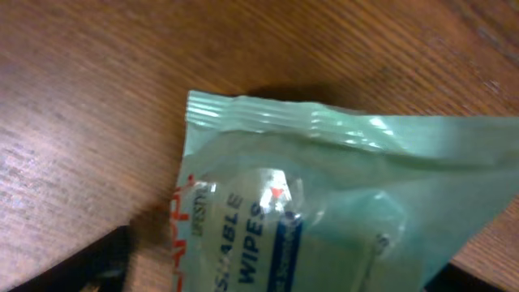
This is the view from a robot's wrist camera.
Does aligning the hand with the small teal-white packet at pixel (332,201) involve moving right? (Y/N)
Y
